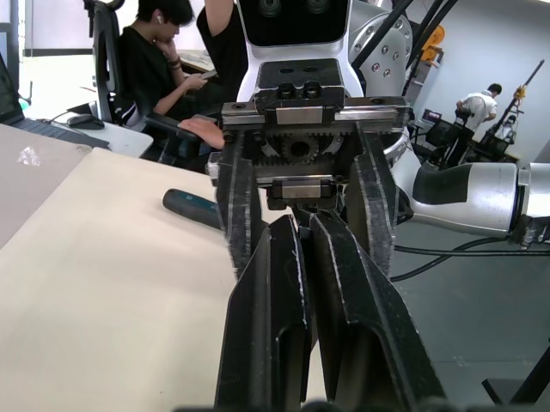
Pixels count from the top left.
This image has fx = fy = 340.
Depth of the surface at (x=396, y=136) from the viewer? ~13.8 cm
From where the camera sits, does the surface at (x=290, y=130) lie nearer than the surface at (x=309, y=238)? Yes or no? No
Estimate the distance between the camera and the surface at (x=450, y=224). ~30.0 cm
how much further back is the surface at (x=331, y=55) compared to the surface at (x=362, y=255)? ~8.1 cm
